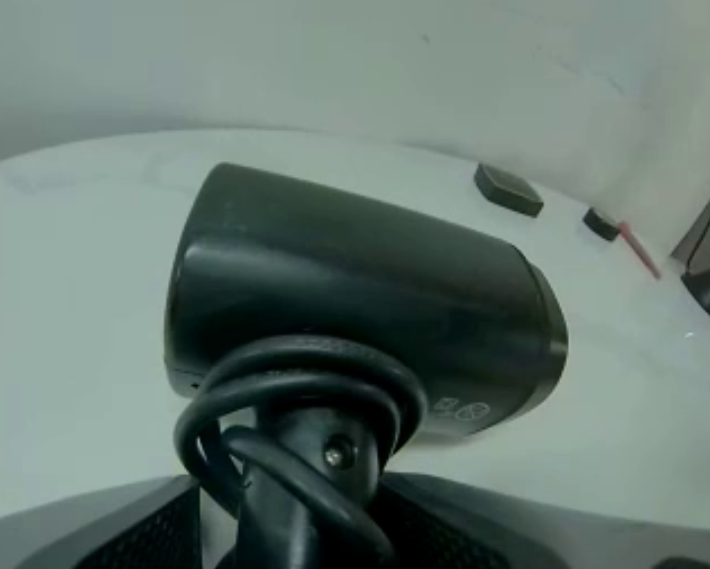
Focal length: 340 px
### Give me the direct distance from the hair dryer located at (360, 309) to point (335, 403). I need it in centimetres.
2.7 cm

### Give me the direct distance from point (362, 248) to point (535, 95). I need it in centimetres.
45.8 cm

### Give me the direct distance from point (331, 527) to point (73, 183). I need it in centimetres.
27.3 cm

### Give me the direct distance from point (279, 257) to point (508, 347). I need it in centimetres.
7.9 cm

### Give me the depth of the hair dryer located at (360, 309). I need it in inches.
3.8 in

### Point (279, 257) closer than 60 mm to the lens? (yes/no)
No

